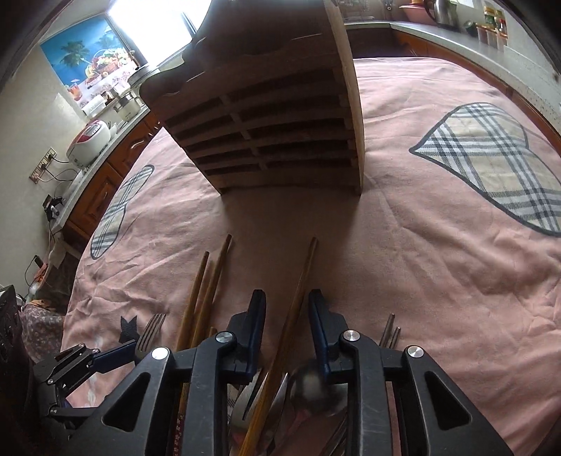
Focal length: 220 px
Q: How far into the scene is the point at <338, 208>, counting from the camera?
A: About 15.2 centimeters
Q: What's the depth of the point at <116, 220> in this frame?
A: About 28.5 centimeters
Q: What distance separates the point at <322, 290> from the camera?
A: About 12.5 centimeters
